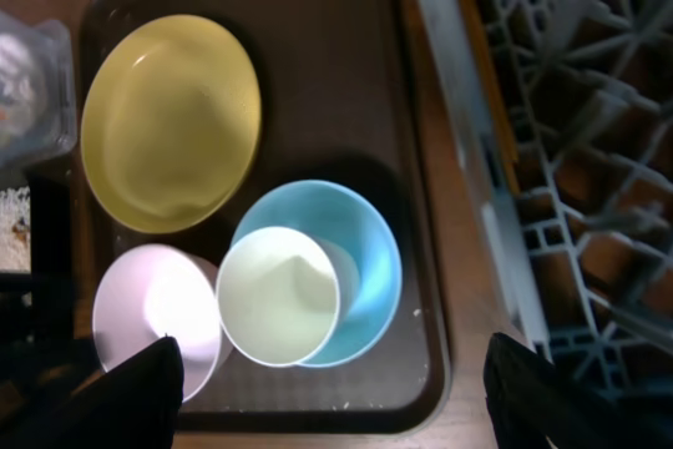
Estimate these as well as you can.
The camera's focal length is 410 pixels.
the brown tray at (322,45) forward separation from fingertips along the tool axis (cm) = 27
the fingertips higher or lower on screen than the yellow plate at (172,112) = lower
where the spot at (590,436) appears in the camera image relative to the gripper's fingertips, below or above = below
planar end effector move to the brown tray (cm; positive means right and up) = (0, 7)
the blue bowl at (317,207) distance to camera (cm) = 29
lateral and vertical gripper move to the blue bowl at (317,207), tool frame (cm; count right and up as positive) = (-1, -4)
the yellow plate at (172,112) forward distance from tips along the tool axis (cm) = 29
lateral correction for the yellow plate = left
